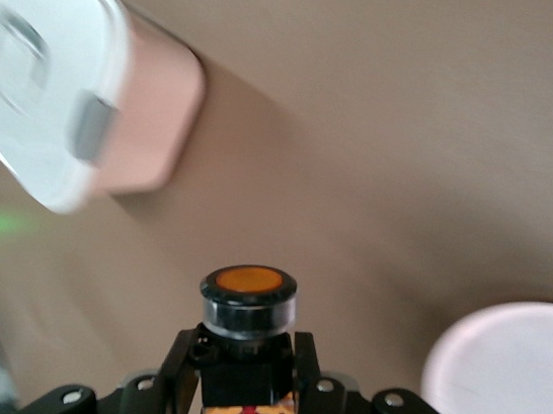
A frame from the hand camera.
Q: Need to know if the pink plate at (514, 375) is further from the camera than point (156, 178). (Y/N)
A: N
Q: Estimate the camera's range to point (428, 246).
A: 14.4 in, roughly.
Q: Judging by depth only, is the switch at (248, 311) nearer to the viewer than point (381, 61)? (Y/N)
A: Y
